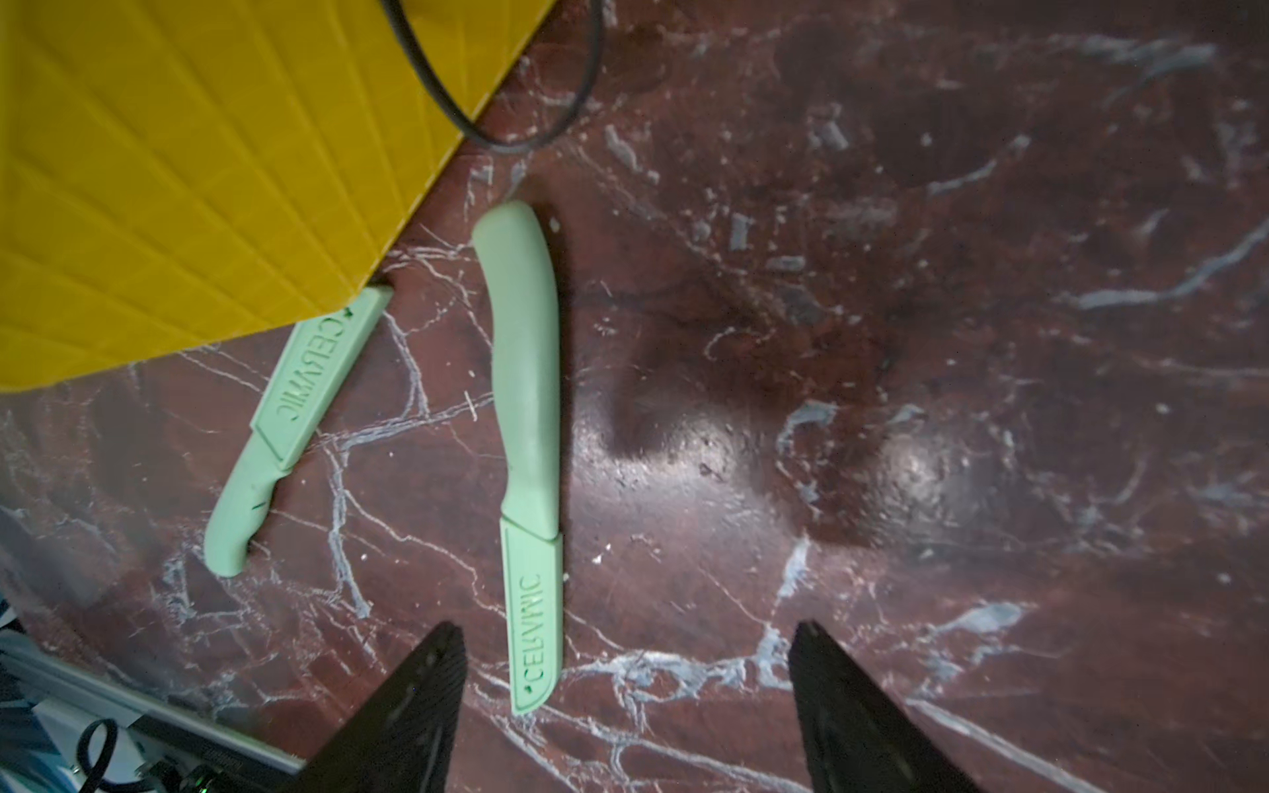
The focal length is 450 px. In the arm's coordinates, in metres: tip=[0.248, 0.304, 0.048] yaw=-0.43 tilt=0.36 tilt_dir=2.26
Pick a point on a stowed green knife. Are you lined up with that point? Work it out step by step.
Stowed green knife: pixel (509, 240)
Going straight down, the gripper lands at: (668, 536)
Error right in the picture ≈ -0.037 m
Error up in the picture ≈ 0.076 m
Picture right, in the arm's axes = (cos(yaw), sin(yaw)) = (cos(-0.43), sin(-0.43)) = (0.909, -0.417)
Picture up, in the arm's axes = (-sin(yaw), cos(yaw)) = (0.417, 0.909)
Move = error right × picture right + error up × picture up = -0.037 × (0.909, -0.417) + 0.076 × (0.417, 0.909) = (-0.002, 0.085) m
Target = tip + move = (0.248, 0.304) + (-0.002, 0.085) = (0.246, 0.389) m
Length of the move = √((-0.002)² + 0.085²) = 0.085 m
Lined up (within 0.02 m)? 0.085 ≥ 0.02, so no
